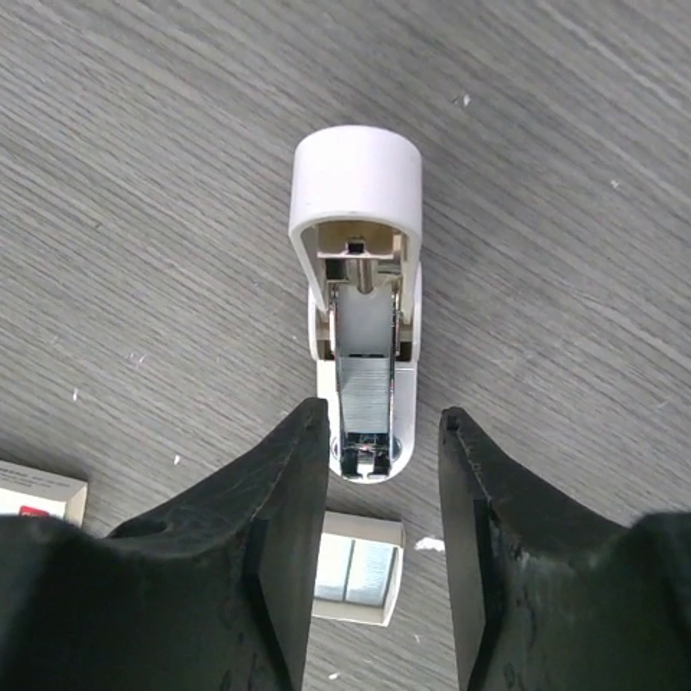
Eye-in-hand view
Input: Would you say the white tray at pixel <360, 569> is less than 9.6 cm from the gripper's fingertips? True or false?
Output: true
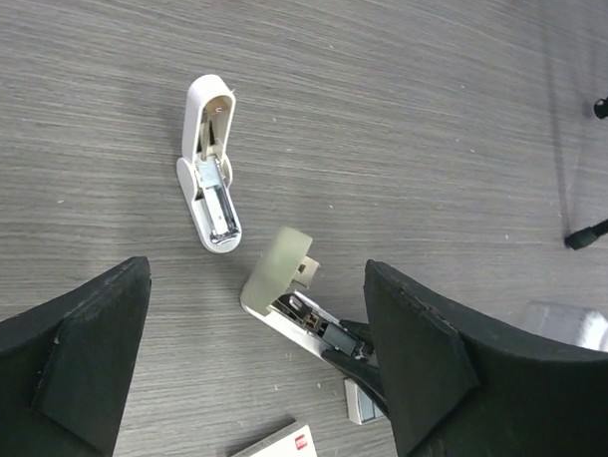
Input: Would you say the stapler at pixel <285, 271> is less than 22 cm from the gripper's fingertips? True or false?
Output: true
